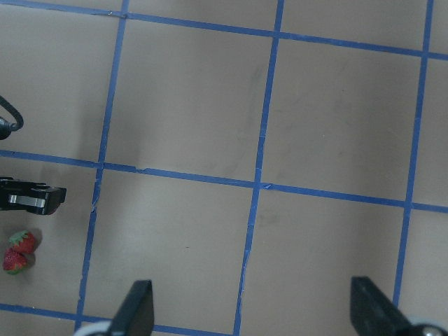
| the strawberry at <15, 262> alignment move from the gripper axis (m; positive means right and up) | [-0.32, -0.11] |
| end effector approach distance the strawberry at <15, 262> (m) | 0.30 |
